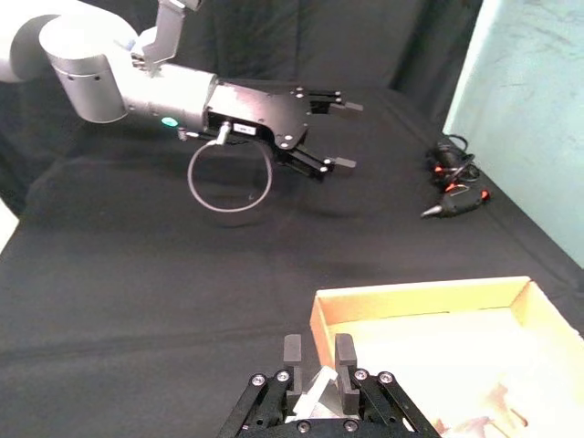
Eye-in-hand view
- What's the 3D distance the point at (115, 146) to the point at (487, 93)? Tell me briefly.
- Around 87.6cm.
- Which object lies further away from the lens, the point at (484, 384) or the point at (549, 217)? Answer in a sentence.
- The point at (549, 217) is farther.
- How far off is the point at (329, 351) from whoever took this picture? Tell me briefly.
- Approximately 25.3cm.
- Report the depth value at the point at (364, 306). Tell me briefly.
- 30.1cm, roughly.
- Camera distance of the point at (115, 146)? Answer in a sentence.
- It's roughly 48.3cm from the lens.
- What's the z-distance of the point at (487, 93) from the camera? Tell me briefly.
- Depth: 90.4cm.
- Distance from the point at (262, 78) to the point at (364, 306)? Answer in a sentence.
- It comes to 68.6cm.
